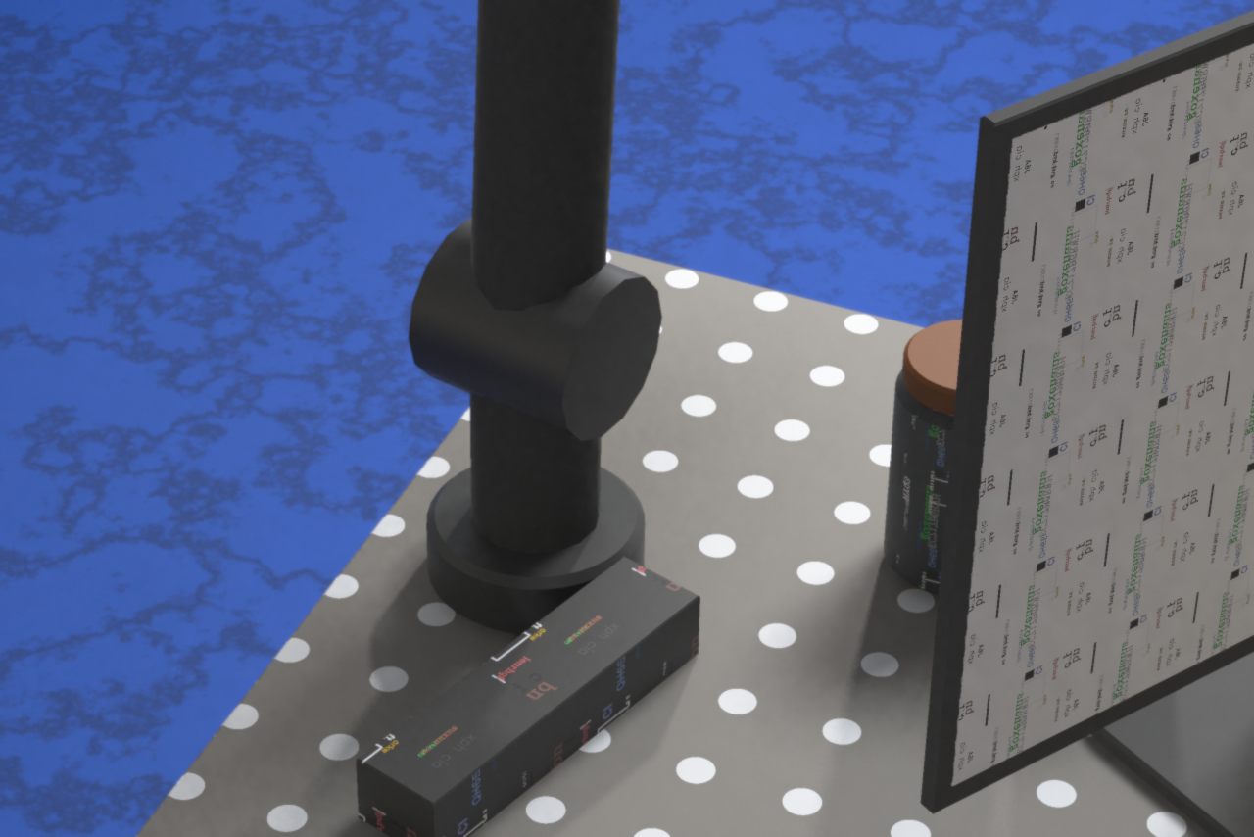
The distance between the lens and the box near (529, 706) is 1.59 meters.
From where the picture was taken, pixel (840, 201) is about 3.22 meters away.
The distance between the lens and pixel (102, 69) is 3.39 meters.
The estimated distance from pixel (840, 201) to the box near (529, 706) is 1.68 meters.
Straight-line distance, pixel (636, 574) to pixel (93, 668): 1.11 meters.
